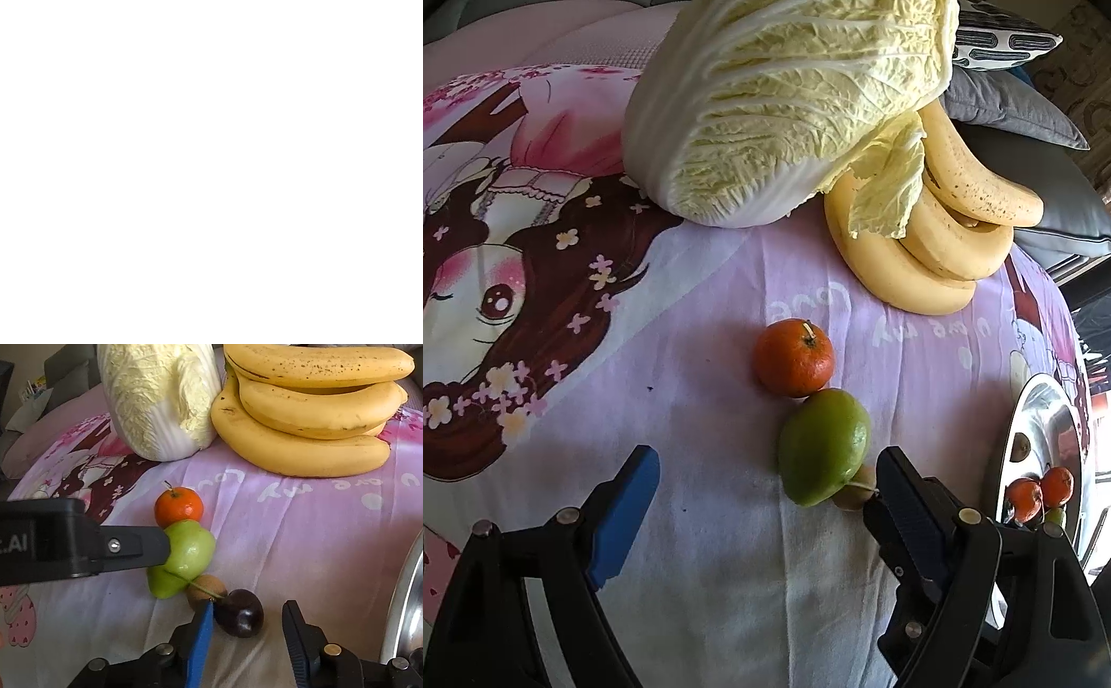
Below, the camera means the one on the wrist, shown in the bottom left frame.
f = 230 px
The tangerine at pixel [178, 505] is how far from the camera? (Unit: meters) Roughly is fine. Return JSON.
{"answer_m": 0.16}
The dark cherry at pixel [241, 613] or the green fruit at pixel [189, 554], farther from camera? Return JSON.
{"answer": "green fruit"}
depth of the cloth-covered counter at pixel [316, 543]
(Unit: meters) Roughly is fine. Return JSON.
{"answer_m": 0.14}
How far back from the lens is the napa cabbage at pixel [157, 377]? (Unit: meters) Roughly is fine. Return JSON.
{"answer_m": 0.15}
